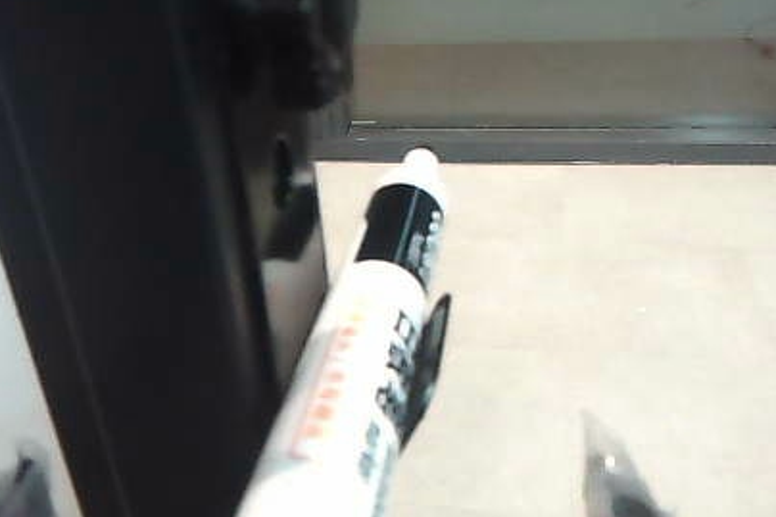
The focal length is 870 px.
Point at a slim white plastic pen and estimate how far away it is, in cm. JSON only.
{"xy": [348, 425], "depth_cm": 9.6}
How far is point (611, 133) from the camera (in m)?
1.821
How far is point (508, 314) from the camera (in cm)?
141.0
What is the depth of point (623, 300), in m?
1.429
